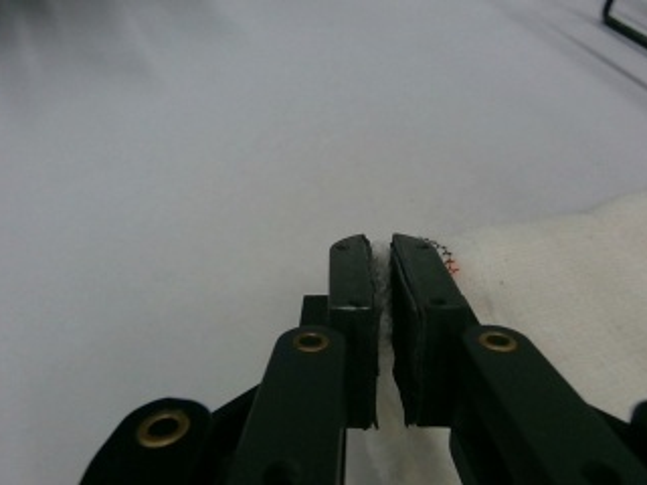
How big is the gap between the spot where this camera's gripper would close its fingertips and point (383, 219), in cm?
5.5

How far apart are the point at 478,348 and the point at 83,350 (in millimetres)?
127

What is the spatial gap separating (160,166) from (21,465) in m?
0.114

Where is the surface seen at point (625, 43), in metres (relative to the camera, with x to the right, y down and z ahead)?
(0.153, -0.101, 0.215)

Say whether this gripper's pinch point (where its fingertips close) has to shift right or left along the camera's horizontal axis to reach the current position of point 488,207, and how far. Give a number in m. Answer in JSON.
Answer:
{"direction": "right", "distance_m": 0.049}

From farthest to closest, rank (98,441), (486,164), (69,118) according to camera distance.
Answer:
(69,118) → (486,164) → (98,441)

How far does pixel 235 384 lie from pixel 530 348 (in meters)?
0.093

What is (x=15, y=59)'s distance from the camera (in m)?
0.236

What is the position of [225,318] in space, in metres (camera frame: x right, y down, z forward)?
(-0.032, 0.025, 0.146)

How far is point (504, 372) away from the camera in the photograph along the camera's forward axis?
0.198ft

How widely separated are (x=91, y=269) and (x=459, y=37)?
204 millimetres

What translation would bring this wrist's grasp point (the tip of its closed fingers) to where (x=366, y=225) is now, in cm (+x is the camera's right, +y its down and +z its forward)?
(0.3, -1.3, 5.1)

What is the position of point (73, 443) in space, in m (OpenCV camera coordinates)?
(-0.071, 0.057, 0.127)

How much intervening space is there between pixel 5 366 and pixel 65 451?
3.7 cm

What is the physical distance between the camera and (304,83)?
0.212m

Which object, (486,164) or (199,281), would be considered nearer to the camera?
(199,281)

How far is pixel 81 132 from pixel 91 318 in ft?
0.316

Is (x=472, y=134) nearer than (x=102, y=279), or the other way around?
(x=102, y=279)

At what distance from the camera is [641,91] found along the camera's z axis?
0.194m

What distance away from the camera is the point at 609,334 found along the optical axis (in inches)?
5.28

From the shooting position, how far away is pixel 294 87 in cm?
21.0

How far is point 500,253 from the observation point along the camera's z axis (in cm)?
15.1

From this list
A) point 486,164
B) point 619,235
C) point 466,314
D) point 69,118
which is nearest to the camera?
point 466,314

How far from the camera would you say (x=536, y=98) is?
0.644 ft

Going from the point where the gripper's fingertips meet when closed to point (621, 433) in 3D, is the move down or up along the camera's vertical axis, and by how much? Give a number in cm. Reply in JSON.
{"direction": "down", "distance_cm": 1.9}

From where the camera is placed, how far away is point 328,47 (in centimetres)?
22.7
